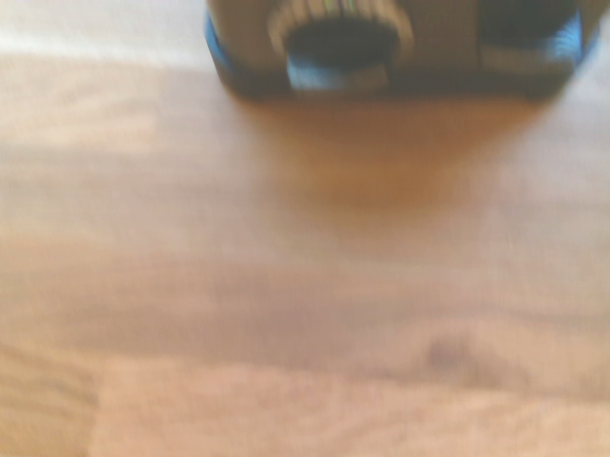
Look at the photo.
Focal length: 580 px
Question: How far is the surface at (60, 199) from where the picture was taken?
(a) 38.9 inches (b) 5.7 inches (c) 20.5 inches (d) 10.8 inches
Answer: (d)

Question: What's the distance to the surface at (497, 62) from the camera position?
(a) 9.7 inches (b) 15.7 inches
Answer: (a)

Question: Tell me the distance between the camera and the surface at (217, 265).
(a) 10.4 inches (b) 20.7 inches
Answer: (a)

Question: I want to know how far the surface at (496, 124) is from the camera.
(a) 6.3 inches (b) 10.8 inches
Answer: (b)

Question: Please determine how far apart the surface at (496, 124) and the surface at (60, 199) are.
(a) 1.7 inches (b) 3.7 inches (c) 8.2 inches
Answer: (c)

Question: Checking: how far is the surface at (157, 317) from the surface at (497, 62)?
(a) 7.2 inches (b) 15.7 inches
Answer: (a)

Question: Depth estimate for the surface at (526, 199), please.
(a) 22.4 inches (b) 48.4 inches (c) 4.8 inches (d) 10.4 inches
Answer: (d)

